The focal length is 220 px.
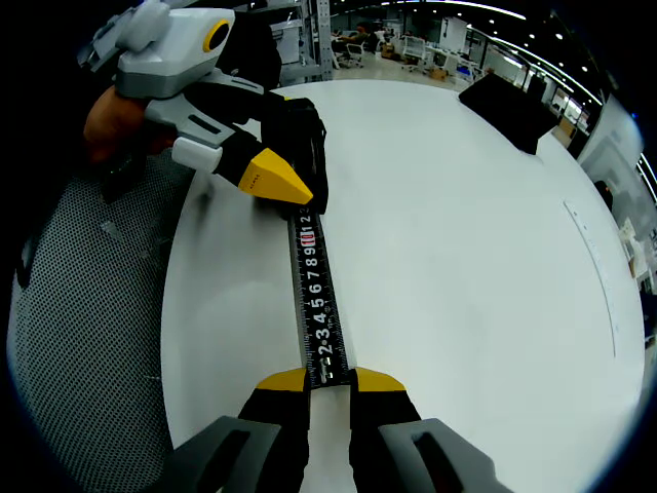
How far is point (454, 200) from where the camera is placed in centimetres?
18.0

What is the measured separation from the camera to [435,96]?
12.90 inches

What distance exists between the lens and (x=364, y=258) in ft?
0.513

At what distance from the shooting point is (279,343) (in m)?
0.131

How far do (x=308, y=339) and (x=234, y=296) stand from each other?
68 mm

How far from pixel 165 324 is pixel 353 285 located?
0.156 m

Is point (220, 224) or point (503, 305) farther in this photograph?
point (220, 224)

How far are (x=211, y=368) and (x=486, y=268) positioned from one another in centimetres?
22.6

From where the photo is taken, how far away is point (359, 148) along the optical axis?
0.705 feet

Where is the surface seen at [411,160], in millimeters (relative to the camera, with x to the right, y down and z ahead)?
(86, -106, 205)

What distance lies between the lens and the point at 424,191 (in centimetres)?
18.5

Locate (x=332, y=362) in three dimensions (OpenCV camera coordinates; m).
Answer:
(0.001, 0.054, 0.107)

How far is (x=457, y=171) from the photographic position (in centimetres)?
20.1

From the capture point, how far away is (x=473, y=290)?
0.142 metres

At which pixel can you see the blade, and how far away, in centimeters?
(315,297), 13.3 centimeters

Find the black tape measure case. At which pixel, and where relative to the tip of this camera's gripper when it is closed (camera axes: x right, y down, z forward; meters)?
(298, 143), offset (-0.029, -0.153, 0.026)

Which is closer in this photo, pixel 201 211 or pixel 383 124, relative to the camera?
pixel 201 211

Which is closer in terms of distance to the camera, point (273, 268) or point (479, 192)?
point (273, 268)

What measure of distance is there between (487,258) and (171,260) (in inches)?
11.23
